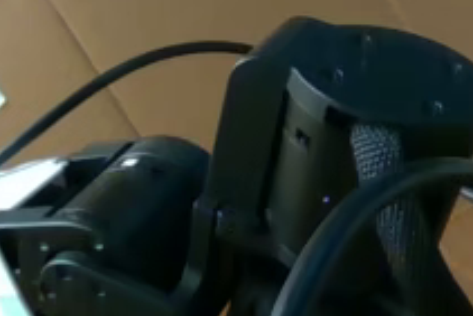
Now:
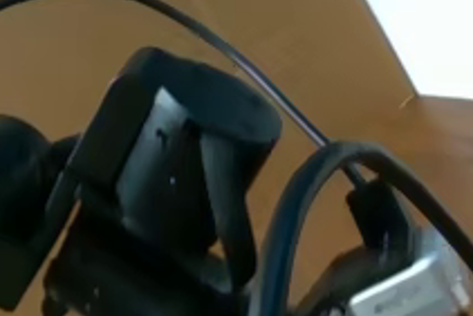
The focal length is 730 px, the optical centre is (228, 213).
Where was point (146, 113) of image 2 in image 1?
moved
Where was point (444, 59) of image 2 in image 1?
out of view
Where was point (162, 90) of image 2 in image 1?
moved
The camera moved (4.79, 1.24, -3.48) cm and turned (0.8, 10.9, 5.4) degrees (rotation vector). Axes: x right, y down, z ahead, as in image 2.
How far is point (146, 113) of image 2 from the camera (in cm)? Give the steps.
Same point in image 1: it moved, so can't triangulate
Depth ≈ 28.3 cm
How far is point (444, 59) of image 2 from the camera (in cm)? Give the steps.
Same point in image 1: out of view, so can't triangulate
Depth ≈ 101.5 cm
